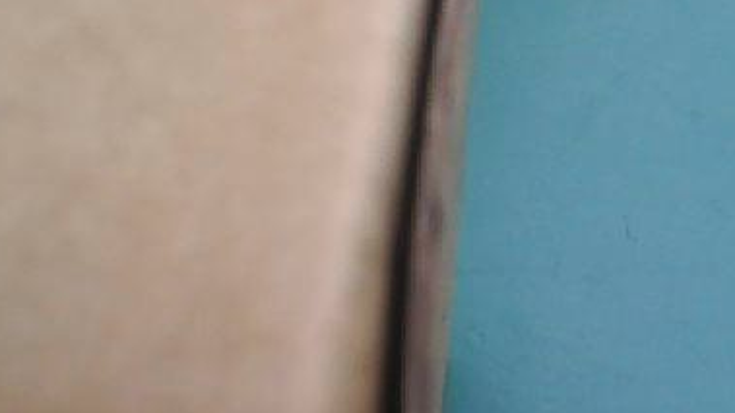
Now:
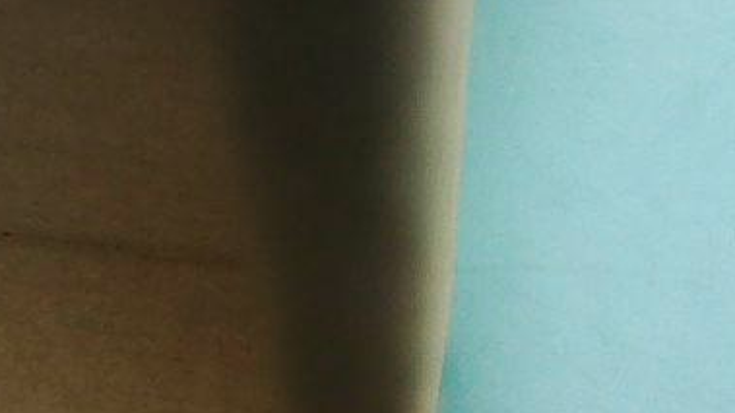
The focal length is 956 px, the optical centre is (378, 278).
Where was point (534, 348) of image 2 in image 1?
[457, 345]
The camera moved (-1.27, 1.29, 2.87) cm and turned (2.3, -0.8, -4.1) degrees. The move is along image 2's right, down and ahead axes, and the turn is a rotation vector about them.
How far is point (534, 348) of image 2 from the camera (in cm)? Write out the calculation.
Match in image 1: (457, 345)
Lens distortion: small
Corrected for the turn = (457, 345) rotated by (-2.3, 0.8, 4.1) degrees = (464, 390)
Parallax in x = 464 − 534 = -70 px
Pixels from centre = 464 − 378 = 86 px
Depth = (focal length × move right − pixels from centre × move ahead) ÷ parallax = (956 × (-1.27) − 86 × 2.87) ÷ (-70) = (-1214.12 − 246.82) ÷ (-70) = -1460.94 ÷ (-70) = 20.9 cm
